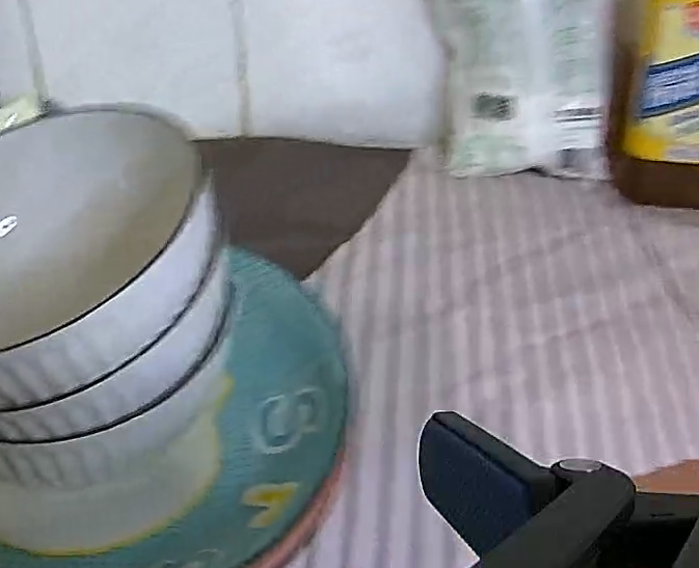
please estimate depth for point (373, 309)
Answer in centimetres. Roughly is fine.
38 cm or so.

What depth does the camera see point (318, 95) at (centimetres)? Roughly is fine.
I'd estimate 51 cm.

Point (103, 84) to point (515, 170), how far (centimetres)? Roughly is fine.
Approximately 29 cm.

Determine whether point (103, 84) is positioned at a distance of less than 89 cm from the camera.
Yes.

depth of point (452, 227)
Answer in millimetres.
Roughly 440 mm.

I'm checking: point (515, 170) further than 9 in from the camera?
Yes.

